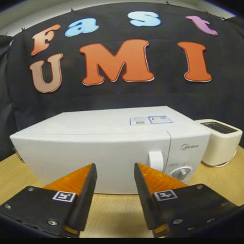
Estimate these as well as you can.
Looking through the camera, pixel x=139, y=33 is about 54 centimeters away.
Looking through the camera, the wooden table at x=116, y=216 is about 23 centimeters away.
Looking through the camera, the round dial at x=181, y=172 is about 22 centimeters away.
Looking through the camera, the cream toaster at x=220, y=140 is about 31 centimeters away.
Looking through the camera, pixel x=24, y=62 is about 67 centimeters away.
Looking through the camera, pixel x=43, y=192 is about 7 centimeters away.
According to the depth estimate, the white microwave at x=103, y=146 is 21 centimeters from the camera.
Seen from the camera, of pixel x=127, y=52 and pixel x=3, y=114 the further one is pixel x=3, y=114.
